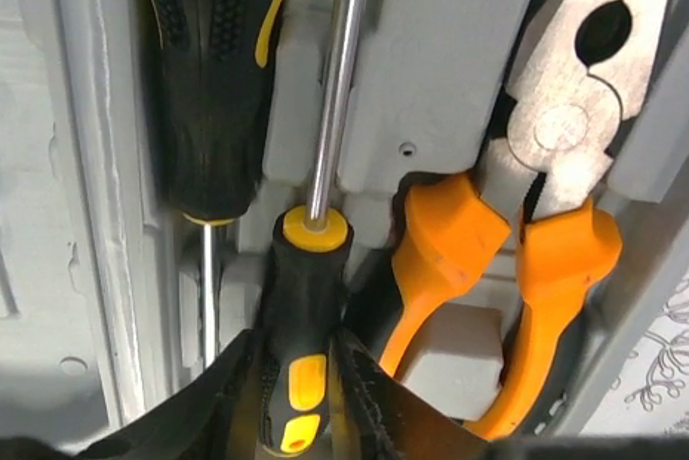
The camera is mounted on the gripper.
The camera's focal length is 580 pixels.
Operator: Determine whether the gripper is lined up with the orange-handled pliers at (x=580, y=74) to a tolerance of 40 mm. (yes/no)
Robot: No.
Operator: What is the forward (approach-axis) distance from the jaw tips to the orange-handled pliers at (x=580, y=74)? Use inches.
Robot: 0.3 in.
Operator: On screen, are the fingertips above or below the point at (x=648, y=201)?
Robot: Below.
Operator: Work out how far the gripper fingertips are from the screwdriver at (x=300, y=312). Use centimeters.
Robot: 1.8 cm.
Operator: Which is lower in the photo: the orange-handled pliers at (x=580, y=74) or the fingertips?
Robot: The fingertips.
